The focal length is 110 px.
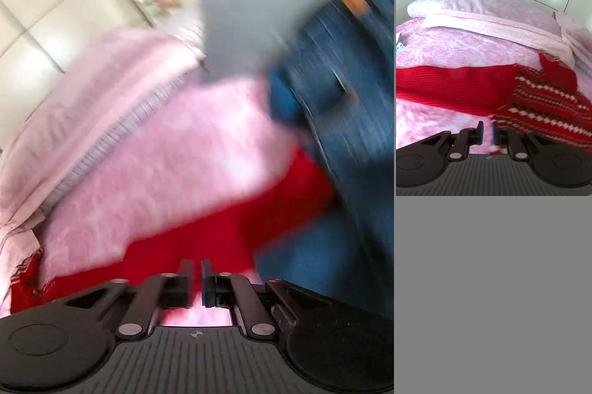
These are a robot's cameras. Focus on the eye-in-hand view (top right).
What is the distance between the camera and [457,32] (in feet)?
1.406

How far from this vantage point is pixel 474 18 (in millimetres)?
372

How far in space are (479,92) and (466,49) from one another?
0.657 feet

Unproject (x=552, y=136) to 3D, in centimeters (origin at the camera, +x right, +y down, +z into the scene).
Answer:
(13.4, 8.8, 22.2)

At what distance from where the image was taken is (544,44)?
0.400m

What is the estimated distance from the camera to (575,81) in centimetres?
35.0

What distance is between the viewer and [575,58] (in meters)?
0.452

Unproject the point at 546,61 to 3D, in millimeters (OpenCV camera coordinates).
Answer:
(208, -143, 389)

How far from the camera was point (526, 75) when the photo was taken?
0.310m

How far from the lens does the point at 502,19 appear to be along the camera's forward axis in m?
0.367

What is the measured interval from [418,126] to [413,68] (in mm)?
166

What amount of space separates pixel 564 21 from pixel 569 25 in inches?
1.94

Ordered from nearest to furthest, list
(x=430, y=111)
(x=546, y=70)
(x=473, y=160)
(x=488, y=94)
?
1. (x=473, y=160)
2. (x=430, y=111)
3. (x=488, y=94)
4. (x=546, y=70)

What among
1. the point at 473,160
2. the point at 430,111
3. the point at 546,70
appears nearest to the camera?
the point at 473,160

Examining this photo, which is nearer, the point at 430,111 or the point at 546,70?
the point at 430,111

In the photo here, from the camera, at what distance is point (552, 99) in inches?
11.29

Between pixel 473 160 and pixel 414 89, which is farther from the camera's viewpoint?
pixel 414 89

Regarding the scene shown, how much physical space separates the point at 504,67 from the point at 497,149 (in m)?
0.224

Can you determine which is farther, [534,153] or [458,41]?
[458,41]

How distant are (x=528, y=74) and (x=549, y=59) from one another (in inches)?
7.20

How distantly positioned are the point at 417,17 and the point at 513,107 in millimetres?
837

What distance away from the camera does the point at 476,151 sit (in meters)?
0.179

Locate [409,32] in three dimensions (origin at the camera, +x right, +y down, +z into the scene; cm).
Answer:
(-43.5, -34.4, 37.6)
